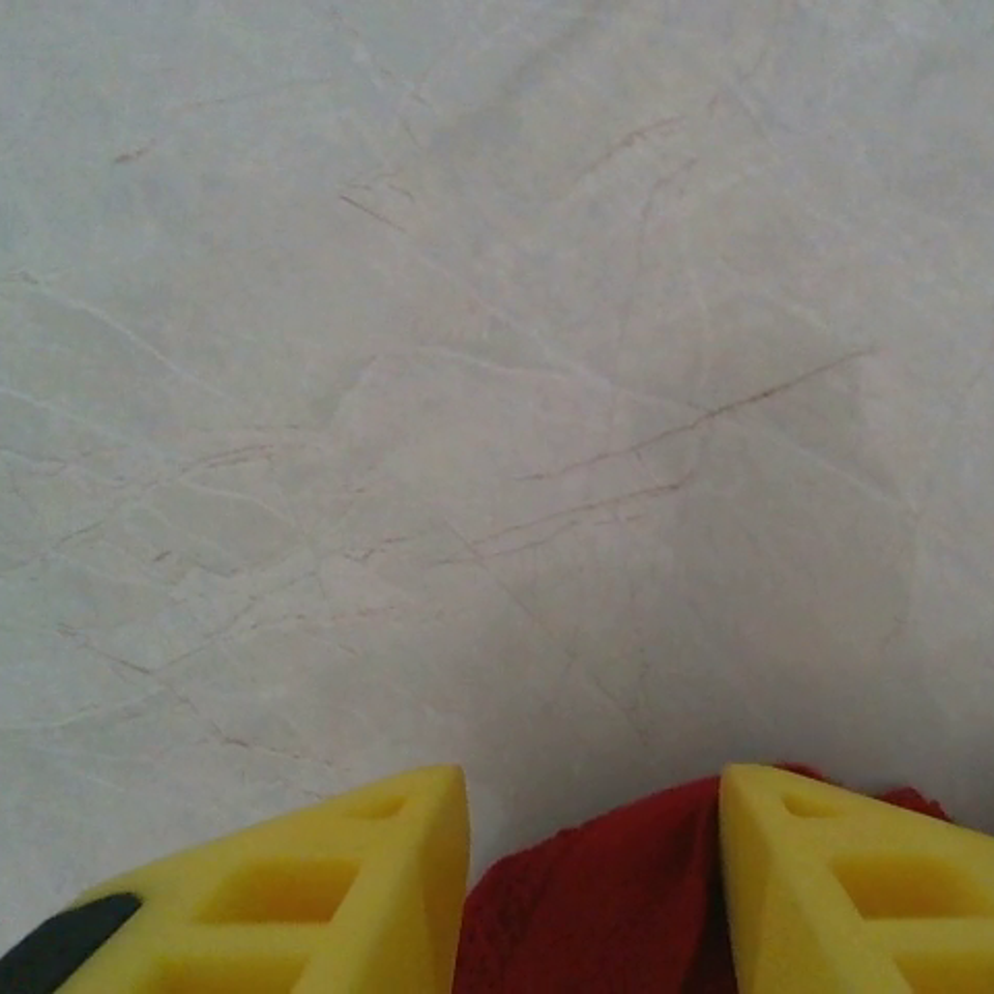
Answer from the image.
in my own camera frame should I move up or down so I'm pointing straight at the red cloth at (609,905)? down
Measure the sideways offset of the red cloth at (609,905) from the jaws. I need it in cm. right: 0.2 cm
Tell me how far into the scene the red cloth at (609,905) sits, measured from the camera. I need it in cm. 9.5 cm
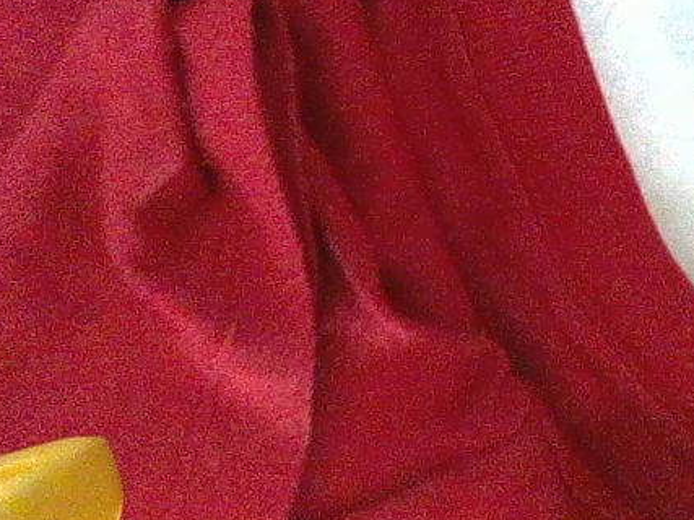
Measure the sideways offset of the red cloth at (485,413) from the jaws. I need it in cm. right: 1.0 cm
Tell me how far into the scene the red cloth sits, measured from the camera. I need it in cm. 12.4 cm
